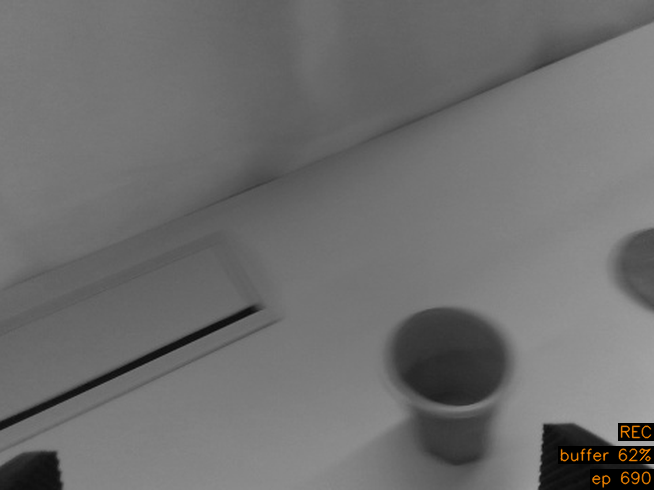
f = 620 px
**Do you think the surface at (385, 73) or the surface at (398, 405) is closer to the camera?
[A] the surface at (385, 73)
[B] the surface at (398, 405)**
B

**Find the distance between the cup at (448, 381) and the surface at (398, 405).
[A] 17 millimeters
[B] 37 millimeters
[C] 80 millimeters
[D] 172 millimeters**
B

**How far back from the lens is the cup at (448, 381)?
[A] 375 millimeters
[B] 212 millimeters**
A

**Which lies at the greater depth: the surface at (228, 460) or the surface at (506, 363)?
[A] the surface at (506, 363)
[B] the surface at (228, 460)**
B

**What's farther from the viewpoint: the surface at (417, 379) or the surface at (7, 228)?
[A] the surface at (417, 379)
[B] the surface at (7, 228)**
B

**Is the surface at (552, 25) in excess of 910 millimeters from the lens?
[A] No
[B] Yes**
A

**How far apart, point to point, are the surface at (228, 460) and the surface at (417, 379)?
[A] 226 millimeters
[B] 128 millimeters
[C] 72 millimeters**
B

